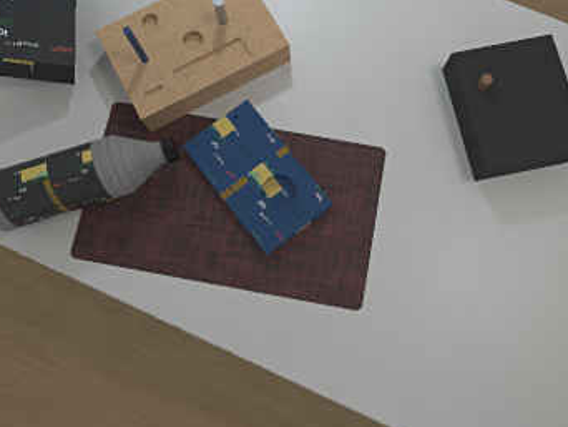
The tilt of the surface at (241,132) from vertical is 90°.
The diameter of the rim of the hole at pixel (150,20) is 2.0 cm.
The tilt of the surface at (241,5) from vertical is 90°.
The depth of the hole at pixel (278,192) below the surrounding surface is 1.0 cm.
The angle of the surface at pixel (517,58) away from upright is 90°.
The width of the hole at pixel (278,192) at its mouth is 4.2 cm.
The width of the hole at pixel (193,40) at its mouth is 2.5 cm.
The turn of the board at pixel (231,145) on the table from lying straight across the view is 52°.
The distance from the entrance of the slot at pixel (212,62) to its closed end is 0.4 cm.
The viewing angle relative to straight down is 12°.
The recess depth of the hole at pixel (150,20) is 0.8 cm.
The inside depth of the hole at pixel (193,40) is 0.9 cm.
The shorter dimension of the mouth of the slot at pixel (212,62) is 2.8 cm.
